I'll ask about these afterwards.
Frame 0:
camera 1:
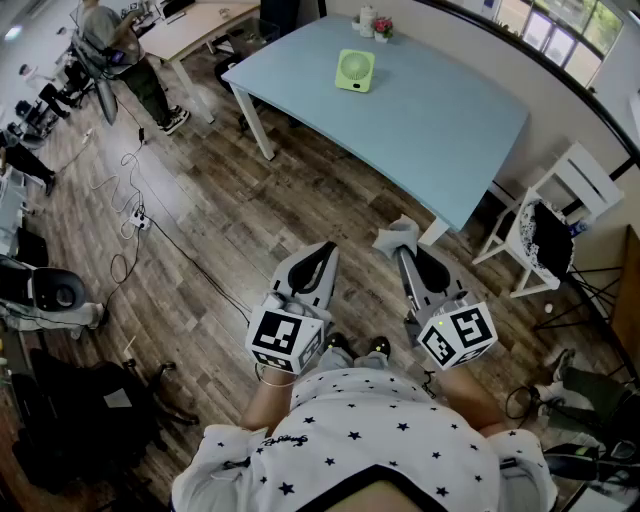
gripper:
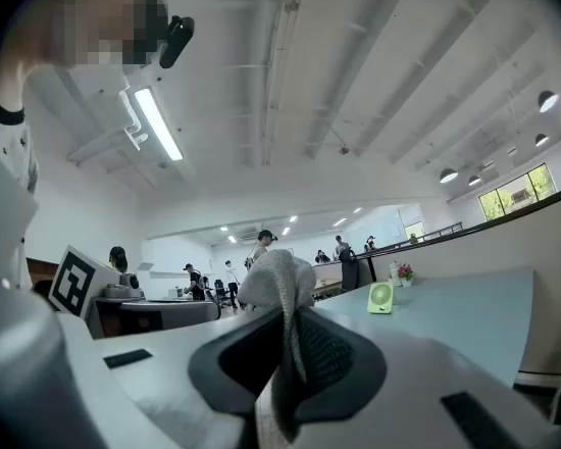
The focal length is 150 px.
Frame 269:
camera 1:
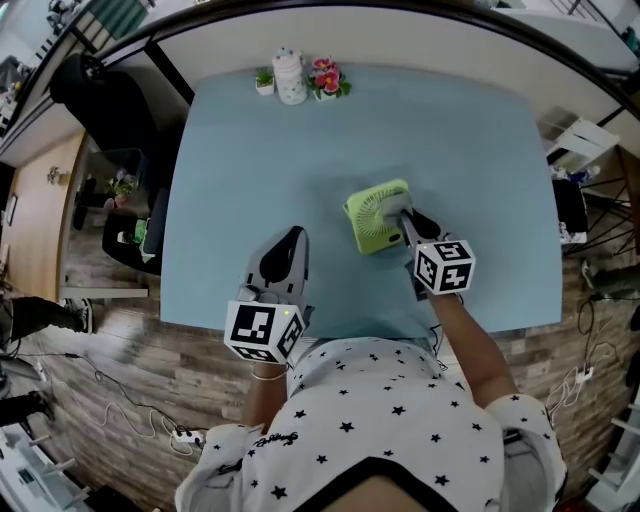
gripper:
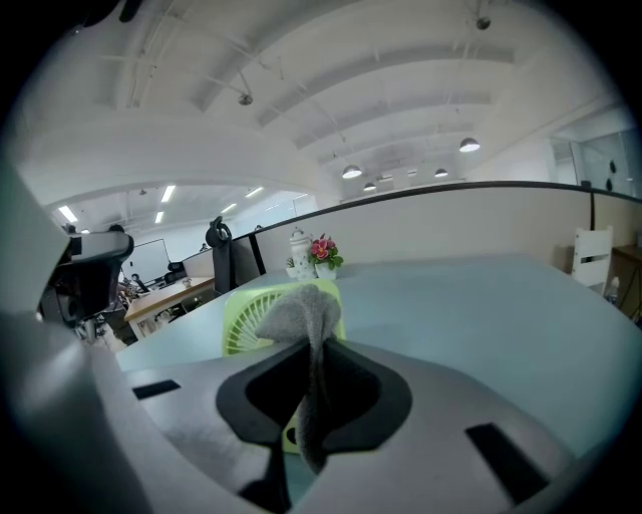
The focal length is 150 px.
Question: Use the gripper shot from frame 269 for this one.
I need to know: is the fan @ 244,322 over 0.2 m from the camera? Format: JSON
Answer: {"answer": false}

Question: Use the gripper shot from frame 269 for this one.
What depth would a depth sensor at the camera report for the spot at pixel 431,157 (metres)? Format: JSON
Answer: {"answer_m": 3.80}

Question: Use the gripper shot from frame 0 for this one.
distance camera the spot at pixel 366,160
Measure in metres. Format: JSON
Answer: {"answer_m": 3.89}

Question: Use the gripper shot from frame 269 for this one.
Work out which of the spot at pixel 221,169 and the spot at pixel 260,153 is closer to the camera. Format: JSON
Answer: {"answer": "spot at pixel 221,169"}

